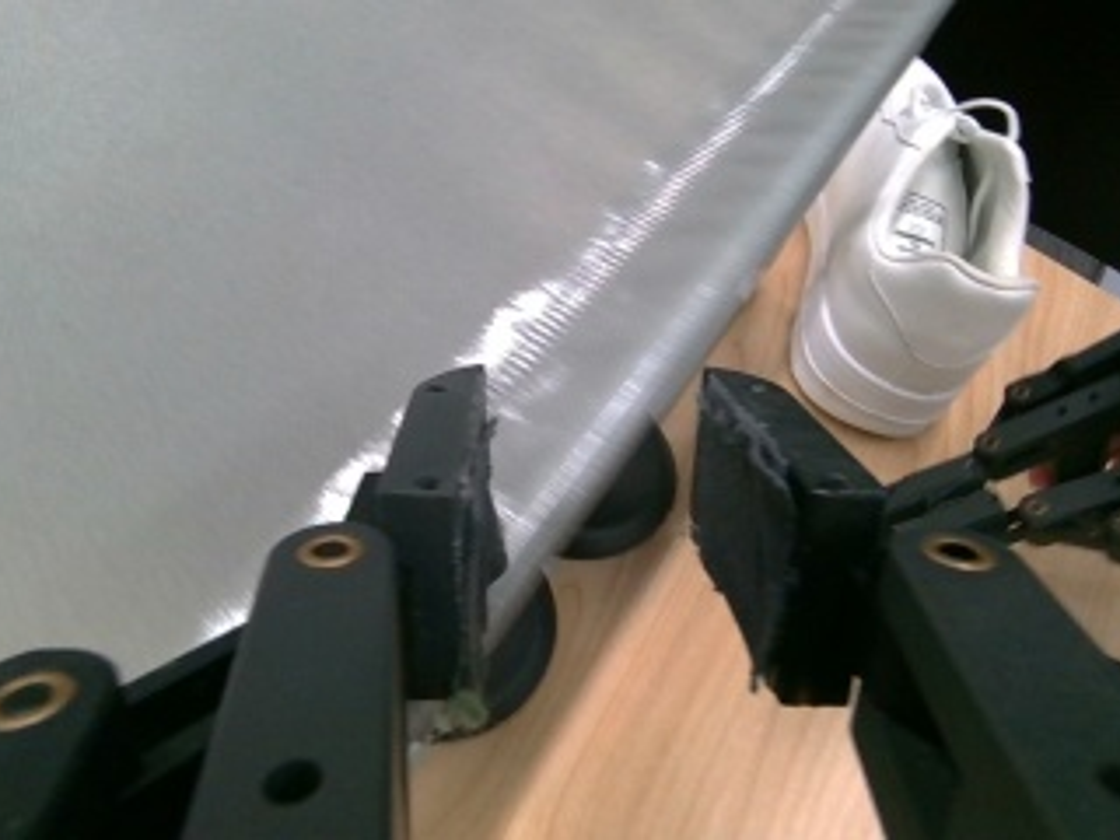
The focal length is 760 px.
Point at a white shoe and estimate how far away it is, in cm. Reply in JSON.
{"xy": [918, 299], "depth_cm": 32.6}
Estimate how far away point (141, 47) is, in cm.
16.0
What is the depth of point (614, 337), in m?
0.142
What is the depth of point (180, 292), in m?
0.136
